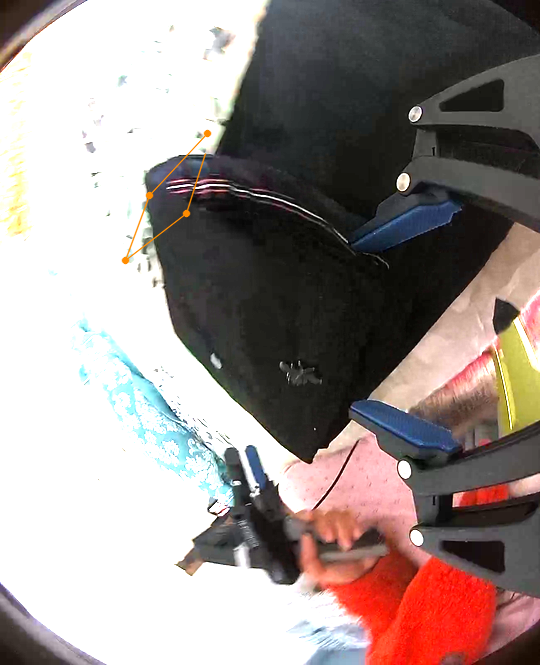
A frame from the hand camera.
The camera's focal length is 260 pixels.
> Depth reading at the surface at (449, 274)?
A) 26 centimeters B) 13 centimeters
B
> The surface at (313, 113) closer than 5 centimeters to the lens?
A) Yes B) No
B
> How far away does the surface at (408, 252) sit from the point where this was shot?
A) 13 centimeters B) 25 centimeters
A
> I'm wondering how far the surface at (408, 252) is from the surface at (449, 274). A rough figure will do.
3 centimeters
